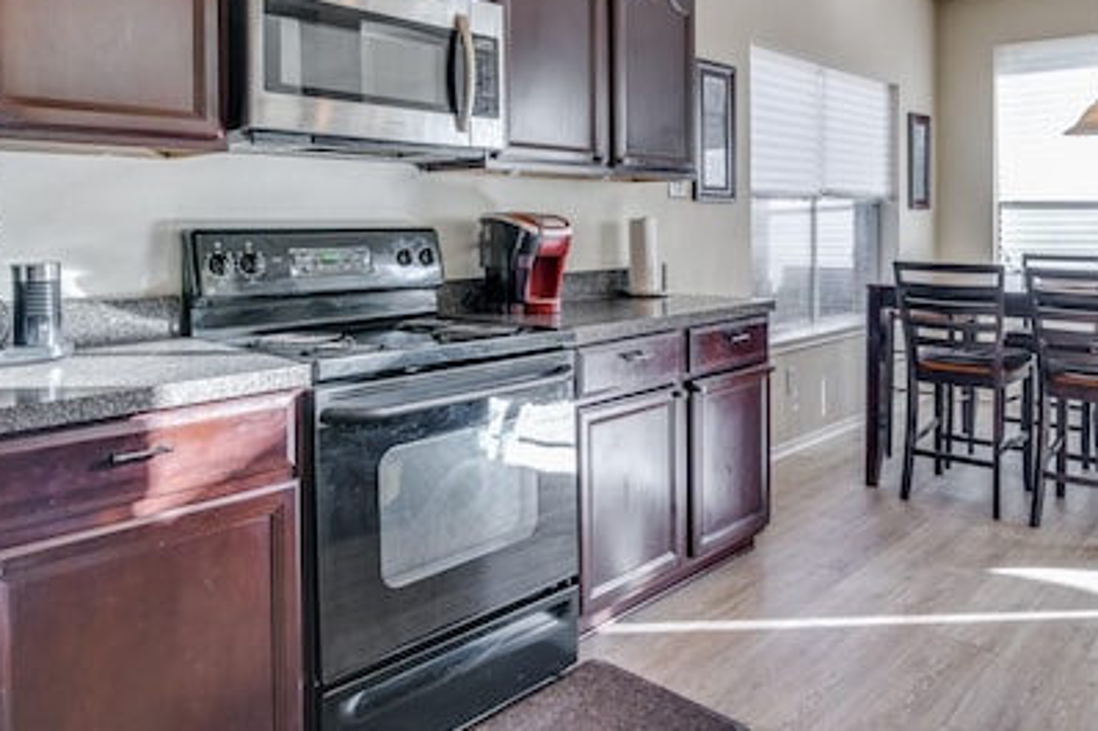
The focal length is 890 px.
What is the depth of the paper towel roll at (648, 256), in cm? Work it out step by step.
Edges: (646, 215), (646, 297)
True span: about 30.1 cm
Apparent span = 297 - 215 = 82 px
Depth = focal length * true span / apparent span = 890 * 30.1 / 82 = 326.7 cm
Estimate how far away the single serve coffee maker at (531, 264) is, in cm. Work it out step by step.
Edges: (525, 212), (525, 316)
True span: about 32.8 cm
Apparent span = 316 - 212 = 104 px
Depth = focal length * true span / apparent span = 890 * 32.8 / 104 = 280.7 cm
